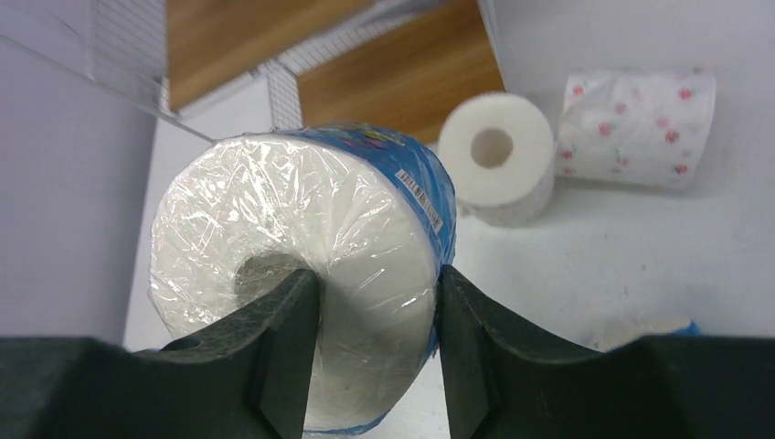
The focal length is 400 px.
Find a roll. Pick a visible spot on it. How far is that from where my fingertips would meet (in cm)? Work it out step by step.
Where the fingertips would meet: at (376, 267), depth ≈ 14.9 cm
Roll: at (326, 198), depth ≈ 12.2 cm
Forward = object depth − fingertip depth = 12.2 − 14.9 = -2.7 cm
Right of the fingertips ≈ -1.5 cm
Down from the fingertips ≈ -2.4 cm
Total distance = √(forward² + right² + down²) = √((-2.7)² + (-1.5)² + (-2.4)²) = 3.9 cm
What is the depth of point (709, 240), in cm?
38.5
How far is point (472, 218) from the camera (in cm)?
48.6
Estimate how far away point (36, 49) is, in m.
0.633
